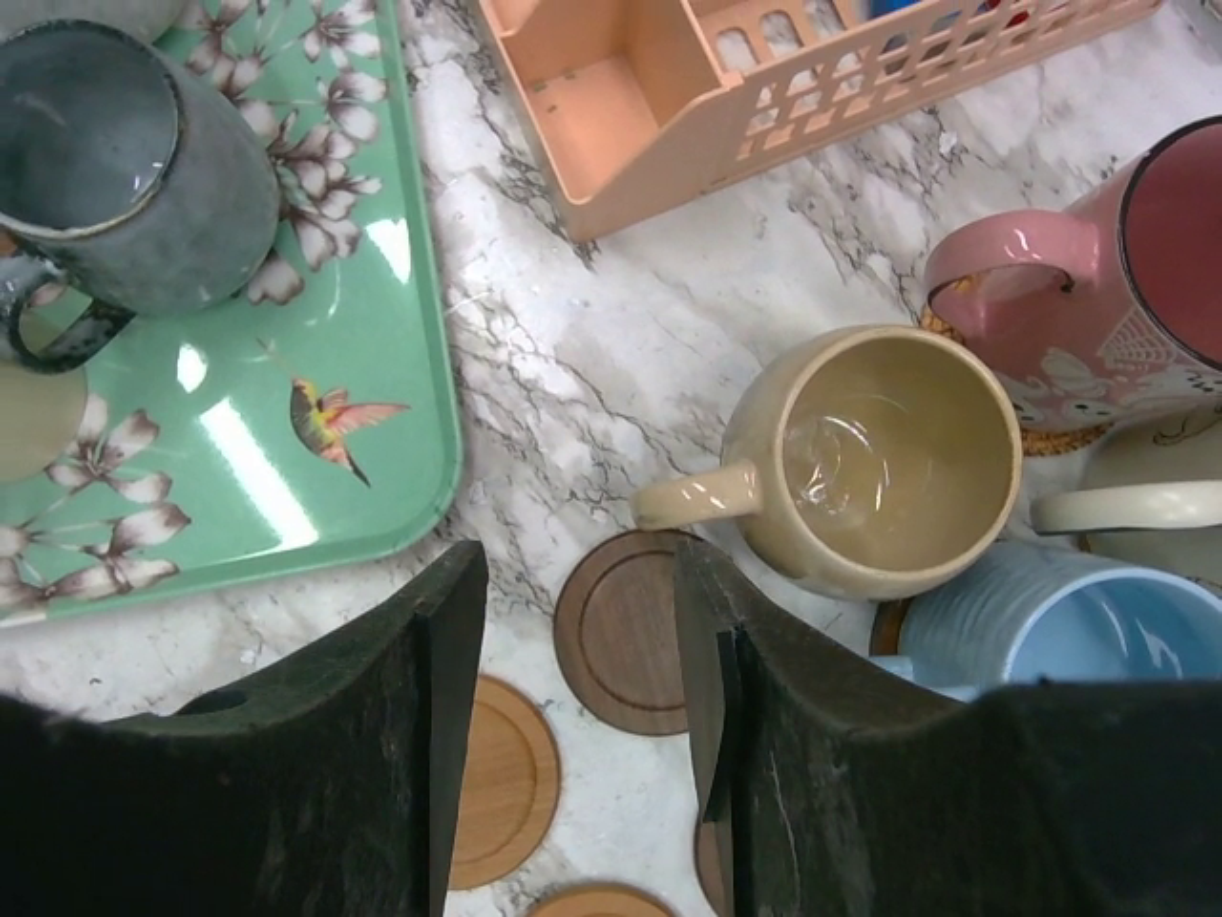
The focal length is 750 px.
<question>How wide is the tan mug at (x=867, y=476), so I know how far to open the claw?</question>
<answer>Approximately 100 mm.</answer>
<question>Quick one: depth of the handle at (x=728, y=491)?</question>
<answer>Approximately 256 mm.</answer>
